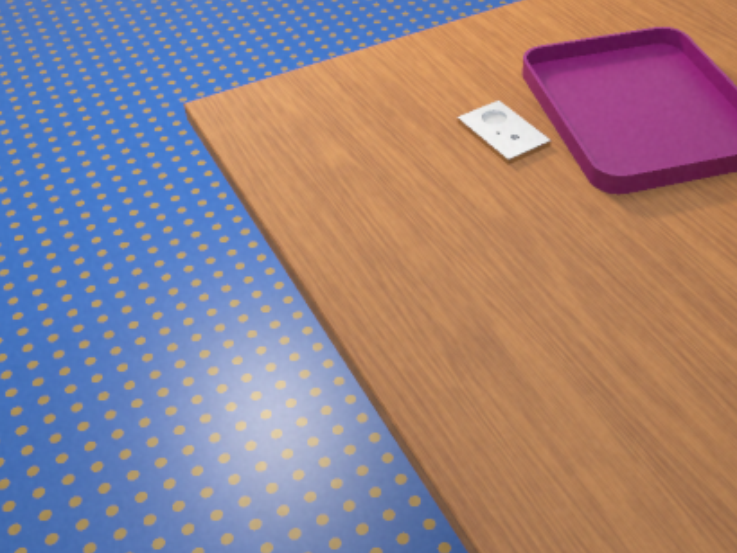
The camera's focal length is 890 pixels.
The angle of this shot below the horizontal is 45°.
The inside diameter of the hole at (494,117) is 34 mm.
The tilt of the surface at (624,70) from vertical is 90°.
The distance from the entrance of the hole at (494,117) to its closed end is 5 mm.
